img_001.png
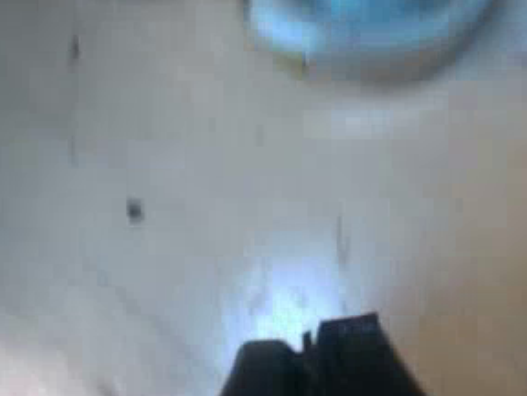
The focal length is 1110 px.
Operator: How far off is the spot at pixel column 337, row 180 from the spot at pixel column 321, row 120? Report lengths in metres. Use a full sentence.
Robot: The distance from the spot at pixel column 321, row 120 to the spot at pixel column 337, row 180 is 0.014 metres.
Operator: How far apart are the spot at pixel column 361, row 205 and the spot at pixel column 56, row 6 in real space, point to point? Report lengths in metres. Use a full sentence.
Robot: The real-world distance between the spot at pixel column 361, row 205 and the spot at pixel column 56, row 6 is approximately 0.083 metres.
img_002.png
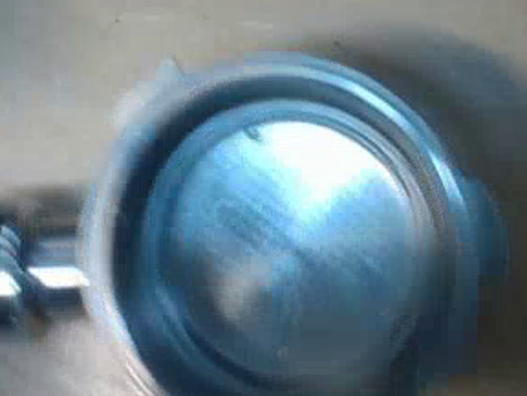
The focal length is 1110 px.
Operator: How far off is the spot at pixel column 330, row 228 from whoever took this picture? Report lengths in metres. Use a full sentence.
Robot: The spot at pixel column 330, row 228 is at a depth of 0.184 metres.
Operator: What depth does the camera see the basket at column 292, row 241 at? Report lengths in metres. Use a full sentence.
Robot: The estimated depth of the basket at column 292, row 241 from the camera is 0.185 metres.
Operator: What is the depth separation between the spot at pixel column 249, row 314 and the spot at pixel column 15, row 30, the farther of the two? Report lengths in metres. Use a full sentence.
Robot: Depth-wise, the spot at pixel column 15, row 30 exceeds the spot at pixel column 249, row 314 by 0.032 metres.
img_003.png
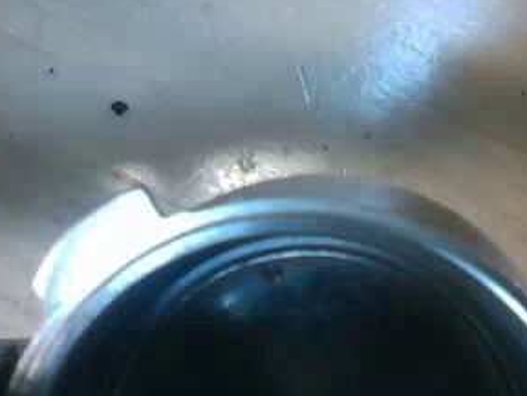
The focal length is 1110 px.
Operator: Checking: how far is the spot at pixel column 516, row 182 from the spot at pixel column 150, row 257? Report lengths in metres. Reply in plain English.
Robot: Straight-line distance, the spot at pixel column 516, row 182 to the spot at pixel column 150, row 257: 0.158 metres.
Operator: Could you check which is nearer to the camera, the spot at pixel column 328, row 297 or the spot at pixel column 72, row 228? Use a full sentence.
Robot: Comparing how far the spot at pixel column 328, row 297 and the spot at pixel column 72, row 228 are from the camera, the nearer is the spot at pixel column 328, row 297.
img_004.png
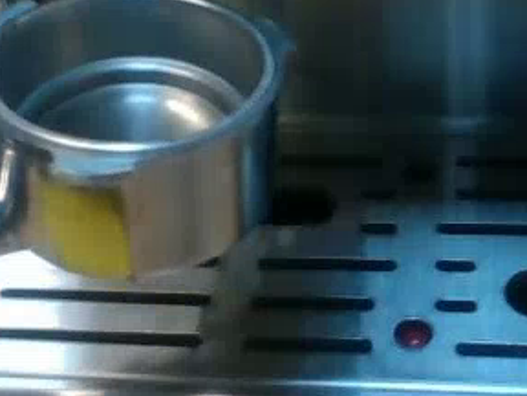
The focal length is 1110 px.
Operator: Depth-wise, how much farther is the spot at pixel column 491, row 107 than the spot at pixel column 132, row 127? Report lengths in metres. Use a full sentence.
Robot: The range offset of the spot at pixel column 491, row 107 beyond the spot at pixel column 132, row 127 is 0.140 metres.
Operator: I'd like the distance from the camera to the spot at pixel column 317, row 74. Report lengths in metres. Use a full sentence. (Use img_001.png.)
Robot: The depth at the spot at pixel column 317, row 74 is 0.249 metres.
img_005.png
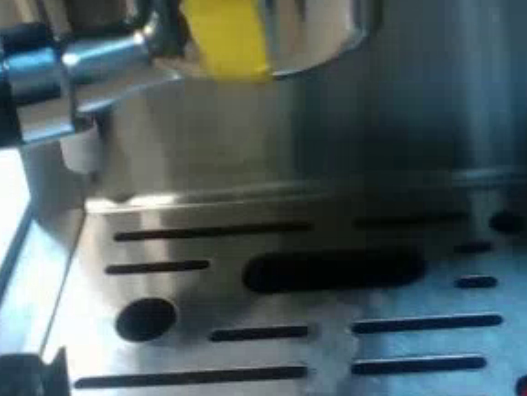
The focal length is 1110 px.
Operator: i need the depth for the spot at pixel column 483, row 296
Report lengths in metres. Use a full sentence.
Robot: The depth of the spot at pixel column 483, row 296 is 0.323 metres.
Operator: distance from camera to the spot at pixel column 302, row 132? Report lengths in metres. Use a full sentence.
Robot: The picture puts the spot at pixel column 302, row 132 at a depth of 0.365 metres.
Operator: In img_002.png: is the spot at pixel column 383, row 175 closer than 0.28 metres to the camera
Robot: Yes.
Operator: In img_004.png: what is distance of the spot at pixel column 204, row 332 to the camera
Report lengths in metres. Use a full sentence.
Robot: The spot at pixel column 204, row 332 lies at roughly 0.331 metres from the camera.
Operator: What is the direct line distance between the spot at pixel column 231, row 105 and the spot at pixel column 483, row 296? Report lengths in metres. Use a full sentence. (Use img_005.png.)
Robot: distance from the spot at pixel column 231, row 105 to the spot at pixel column 483, row 296 is roughly 0.102 metres
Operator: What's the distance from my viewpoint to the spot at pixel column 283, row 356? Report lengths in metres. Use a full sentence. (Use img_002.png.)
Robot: Relative to the camera, the spot at pixel column 283, row 356 sits at a depth of 0.185 metres.
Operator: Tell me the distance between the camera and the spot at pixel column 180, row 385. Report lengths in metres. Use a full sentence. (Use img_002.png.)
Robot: Relative to the camera, the spot at pixel column 180, row 385 sits at a depth of 0.175 metres.
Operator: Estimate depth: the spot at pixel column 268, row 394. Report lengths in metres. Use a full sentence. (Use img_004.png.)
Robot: The spot at pixel column 268, row 394 sits 0.314 metres from the camera.
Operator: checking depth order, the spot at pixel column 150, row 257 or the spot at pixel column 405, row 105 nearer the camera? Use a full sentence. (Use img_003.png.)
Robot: Out of the spot at pixel column 150, row 257 and the spot at pixel column 405, row 105, closest to the camera is the spot at pixel column 150, row 257.
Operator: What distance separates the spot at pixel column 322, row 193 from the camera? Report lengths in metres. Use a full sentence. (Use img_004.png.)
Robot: The spot at pixel column 322, row 193 appears at a camera distance of 0.371 metres.
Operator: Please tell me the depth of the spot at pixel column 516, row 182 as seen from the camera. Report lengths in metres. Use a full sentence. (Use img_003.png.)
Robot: Relative to the camera, the spot at pixel column 516, row 182 sits at a depth of 0.250 metres.
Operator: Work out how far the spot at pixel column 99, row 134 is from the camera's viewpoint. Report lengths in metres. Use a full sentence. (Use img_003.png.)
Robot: The spot at pixel column 99, row 134 sits 0.274 metres from the camera.
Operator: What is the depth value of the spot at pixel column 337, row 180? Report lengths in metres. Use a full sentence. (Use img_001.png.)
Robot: Looking through the camera, the spot at pixel column 337, row 180 is about 0.247 metres away.
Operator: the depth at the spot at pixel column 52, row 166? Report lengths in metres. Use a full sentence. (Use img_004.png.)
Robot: The range from the camera to the spot at pixel column 52, row 166 is 0.203 metres.
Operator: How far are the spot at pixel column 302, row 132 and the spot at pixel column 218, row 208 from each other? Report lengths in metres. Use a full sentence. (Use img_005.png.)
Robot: The distance of the spot at pixel column 302, row 132 from the spot at pixel column 218, row 208 is about 0.039 metres.
